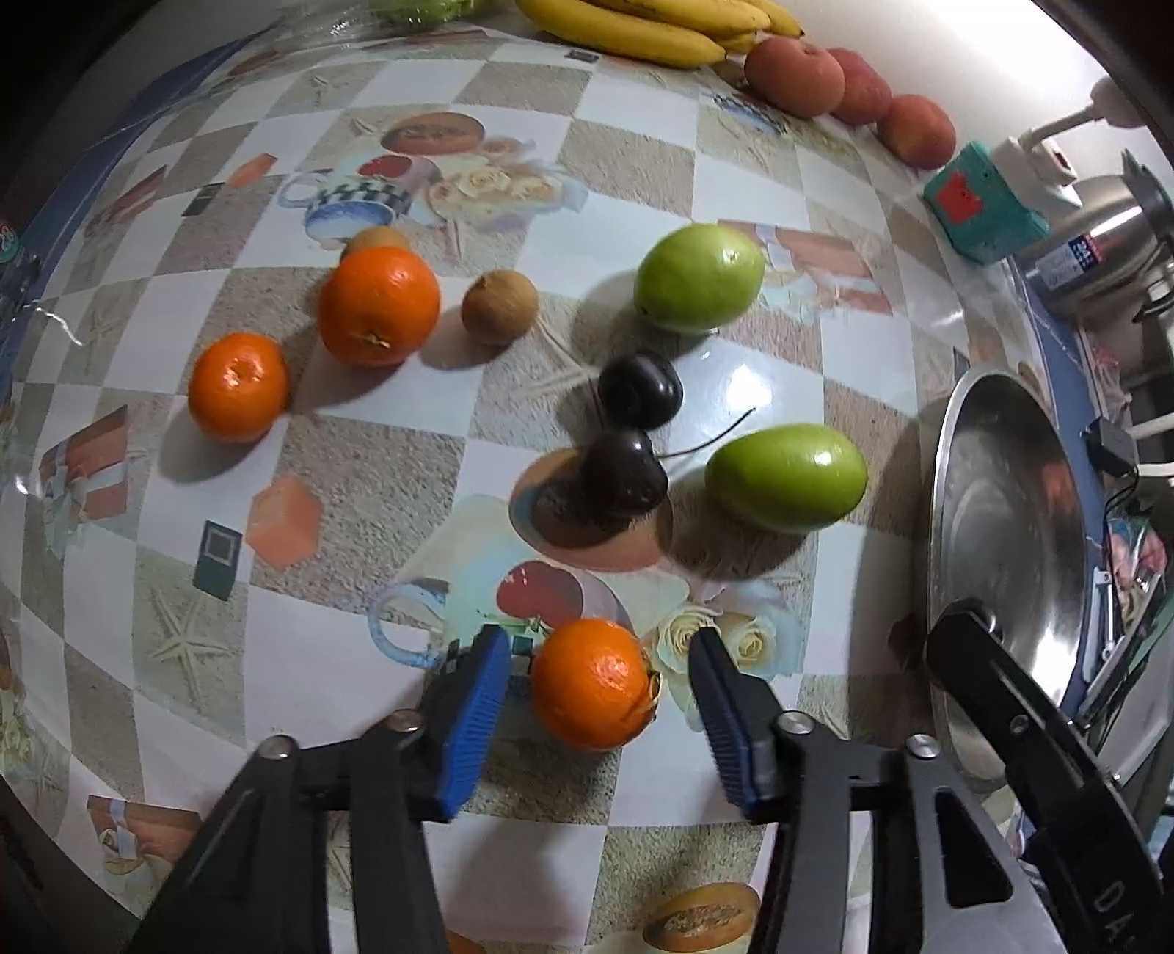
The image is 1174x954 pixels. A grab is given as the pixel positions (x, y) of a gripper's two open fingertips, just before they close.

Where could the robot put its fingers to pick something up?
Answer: [[488, 393], [511, 258]]

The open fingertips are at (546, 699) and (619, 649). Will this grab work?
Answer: No

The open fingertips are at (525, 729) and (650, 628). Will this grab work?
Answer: Yes

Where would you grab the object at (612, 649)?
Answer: [[508, 725], [657, 620]]

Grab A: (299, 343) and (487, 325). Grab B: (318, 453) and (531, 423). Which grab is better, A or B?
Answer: A

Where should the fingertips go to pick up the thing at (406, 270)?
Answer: [[307, 372], [470, 289]]

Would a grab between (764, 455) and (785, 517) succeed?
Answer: No

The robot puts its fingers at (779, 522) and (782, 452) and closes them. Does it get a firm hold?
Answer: No

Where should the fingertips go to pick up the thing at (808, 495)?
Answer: [[764, 408], [777, 569]]

